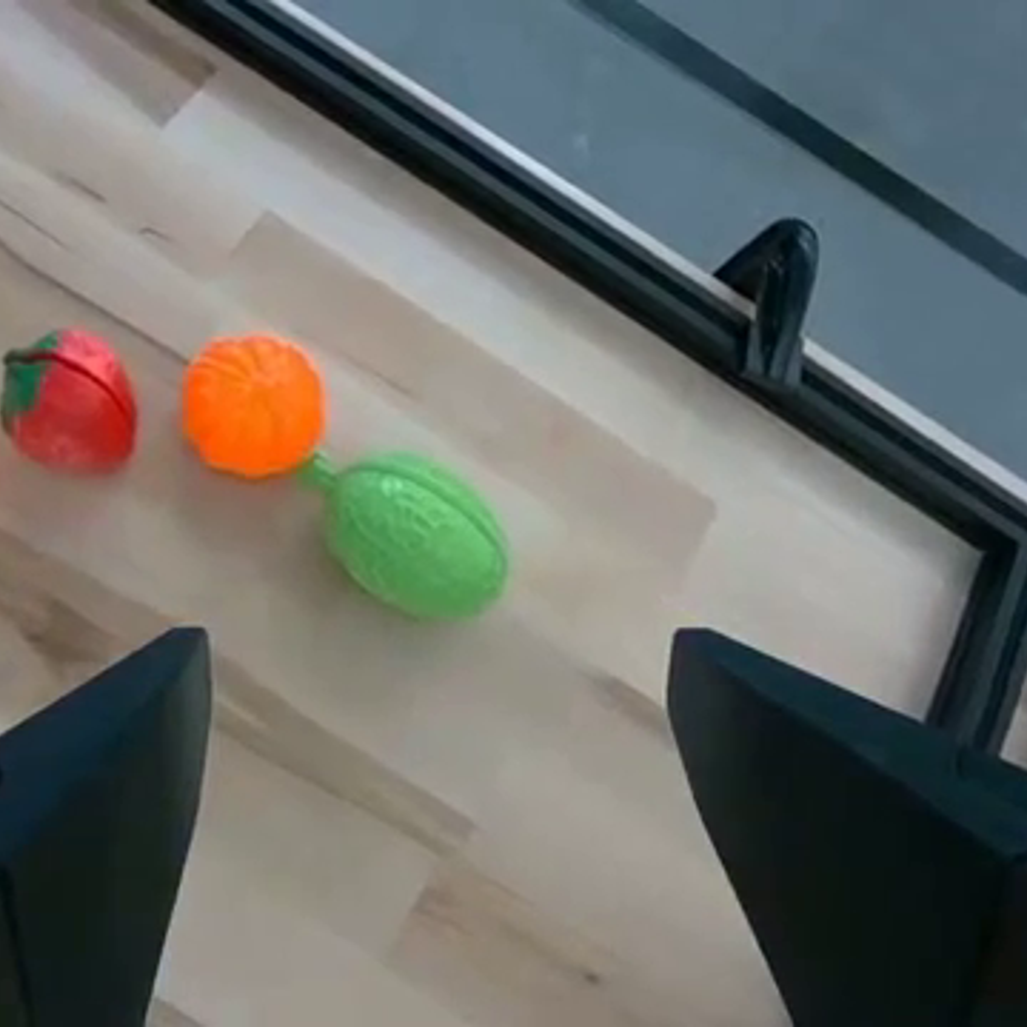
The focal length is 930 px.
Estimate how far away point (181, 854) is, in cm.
9.3
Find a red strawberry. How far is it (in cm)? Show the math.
Pixel: (69, 397)
Endpoints: (68, 329), (68, 469)
Apparent span = 469 - 329 = 140 px
Actual span ≈ 4.7 cm
Distance from the camera = focal length · actual span / apparent span = 930 · 4.7 / 140 = 31.2 cm
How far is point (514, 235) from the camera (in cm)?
40.0
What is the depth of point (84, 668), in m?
0.320
